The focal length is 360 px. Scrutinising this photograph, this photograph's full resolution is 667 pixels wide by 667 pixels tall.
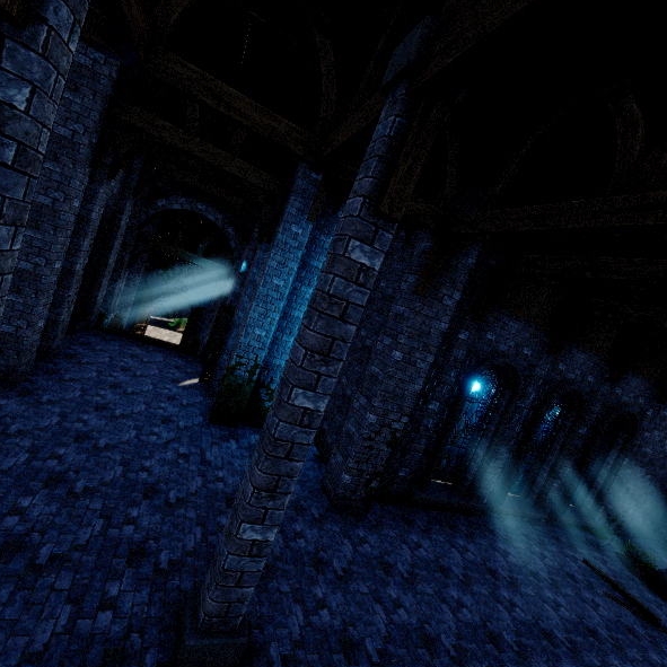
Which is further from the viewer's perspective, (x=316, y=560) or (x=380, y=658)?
(x=316, y=560)

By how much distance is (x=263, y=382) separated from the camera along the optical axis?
35.4 ft

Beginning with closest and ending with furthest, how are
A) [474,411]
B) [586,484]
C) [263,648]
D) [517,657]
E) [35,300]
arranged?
1. [263,648]
2. [517,657]
3. [35,300]
4. [474,411]
5. [586,484]

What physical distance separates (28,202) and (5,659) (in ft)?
14.7

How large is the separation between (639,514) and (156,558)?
1740cm

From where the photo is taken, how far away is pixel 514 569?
28.4ft

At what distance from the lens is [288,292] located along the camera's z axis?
10.4 metres

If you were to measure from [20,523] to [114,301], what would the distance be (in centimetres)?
1398

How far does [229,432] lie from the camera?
10.2 m

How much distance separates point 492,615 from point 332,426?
5.67 m

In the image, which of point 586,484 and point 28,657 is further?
point 586,484

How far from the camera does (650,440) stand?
12.9 metres

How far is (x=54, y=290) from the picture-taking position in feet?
29.6

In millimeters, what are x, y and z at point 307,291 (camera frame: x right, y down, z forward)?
(-747, -1211, 10604)

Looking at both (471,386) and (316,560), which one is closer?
(316,560)

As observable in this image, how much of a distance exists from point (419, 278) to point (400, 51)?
460cm

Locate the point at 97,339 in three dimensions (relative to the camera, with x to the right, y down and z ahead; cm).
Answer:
(-860, 22, 1340)

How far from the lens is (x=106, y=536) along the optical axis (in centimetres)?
546

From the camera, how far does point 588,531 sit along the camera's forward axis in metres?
12.1

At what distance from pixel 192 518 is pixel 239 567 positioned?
2908 millimetres

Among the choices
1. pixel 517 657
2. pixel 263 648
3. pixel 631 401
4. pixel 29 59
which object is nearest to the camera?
pixel 29 59

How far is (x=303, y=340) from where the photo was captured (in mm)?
3827

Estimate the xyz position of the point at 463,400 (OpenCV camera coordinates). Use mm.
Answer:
(3360, 1727, 9214)
